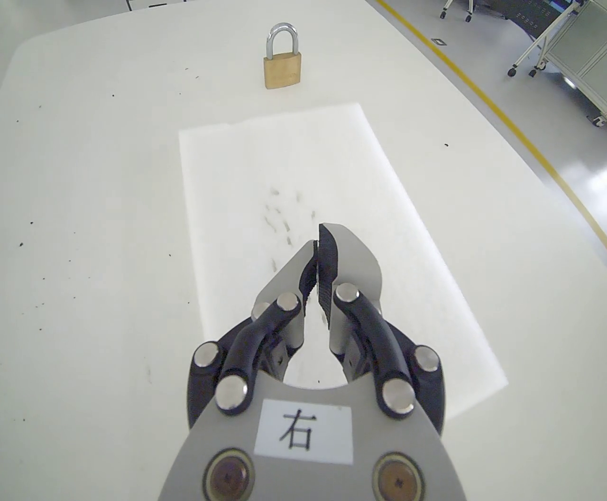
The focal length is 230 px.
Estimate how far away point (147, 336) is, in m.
0.15
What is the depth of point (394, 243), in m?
0.19
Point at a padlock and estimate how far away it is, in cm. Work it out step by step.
Position in the image: (282, 63)
Endpoints: (265, 55), (301, 55)
Size in the image = 301 - 265 = 36 px
Real size ≈ 4.1 cm
Depth = focal length × real size / size in the image = 230 × 4.1 / 36 = 26.2 cm
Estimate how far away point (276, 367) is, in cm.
7.9
